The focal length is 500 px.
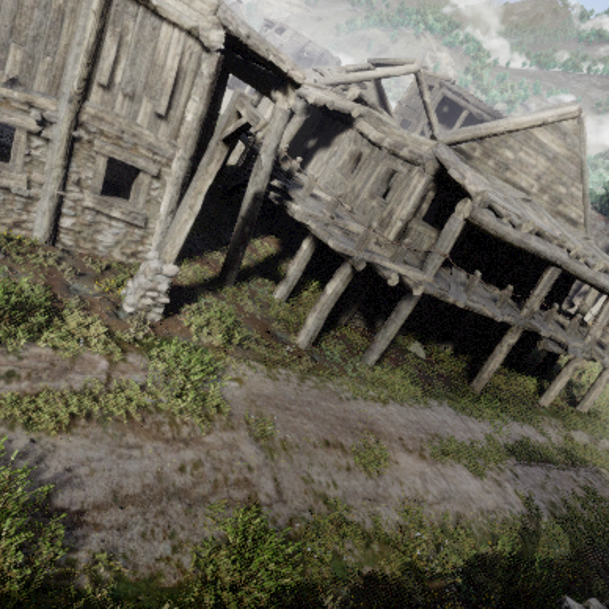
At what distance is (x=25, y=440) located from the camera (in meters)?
6.37

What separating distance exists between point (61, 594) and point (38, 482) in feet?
4.29

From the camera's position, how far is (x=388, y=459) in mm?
10401

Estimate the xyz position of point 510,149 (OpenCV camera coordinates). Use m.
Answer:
(6.40, -4.84, 15.54)

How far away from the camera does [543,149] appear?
15976mm

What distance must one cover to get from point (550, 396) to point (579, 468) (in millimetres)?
4007

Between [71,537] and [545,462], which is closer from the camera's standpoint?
[71,537]

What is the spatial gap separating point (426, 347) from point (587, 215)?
25.0 ft

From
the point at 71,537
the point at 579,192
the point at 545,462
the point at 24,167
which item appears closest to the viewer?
the point at 71,537

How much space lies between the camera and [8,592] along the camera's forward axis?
16.4 ft

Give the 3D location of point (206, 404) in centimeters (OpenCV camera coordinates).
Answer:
(-167, 167, 856)

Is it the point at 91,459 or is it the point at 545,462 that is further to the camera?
the point at 545,462

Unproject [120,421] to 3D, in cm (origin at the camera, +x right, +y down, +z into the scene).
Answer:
(-273, 171, 745)

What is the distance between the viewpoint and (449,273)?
622 inches

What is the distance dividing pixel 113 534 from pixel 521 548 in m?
8.19

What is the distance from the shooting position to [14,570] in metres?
4.98

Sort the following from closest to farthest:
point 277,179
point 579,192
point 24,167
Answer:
point 24,167 → point 277,179 → point 579,192

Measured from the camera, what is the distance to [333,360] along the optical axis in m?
13.0

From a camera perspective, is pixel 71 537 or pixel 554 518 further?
pixel 554 518

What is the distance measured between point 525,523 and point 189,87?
38.3 ft

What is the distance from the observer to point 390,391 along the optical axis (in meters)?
12.9

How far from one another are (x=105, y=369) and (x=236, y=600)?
156 inches

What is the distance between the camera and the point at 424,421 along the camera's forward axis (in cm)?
1245
